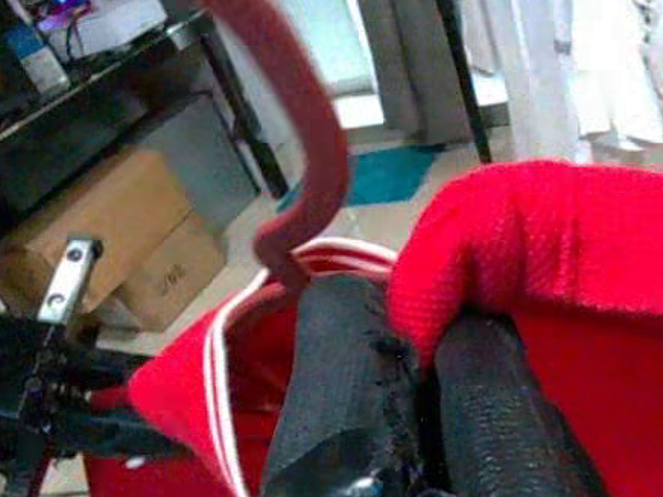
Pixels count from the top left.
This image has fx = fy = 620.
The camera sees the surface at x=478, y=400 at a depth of 6.3 centimetres.
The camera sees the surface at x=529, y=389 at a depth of 6.4 centimetres.
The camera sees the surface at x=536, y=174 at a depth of 8.0 centimetres.
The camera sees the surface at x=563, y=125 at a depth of 85.1 centimetres.
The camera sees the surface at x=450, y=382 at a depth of 6.7 centimetres.
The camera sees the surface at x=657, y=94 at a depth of 80.3 centimetres.
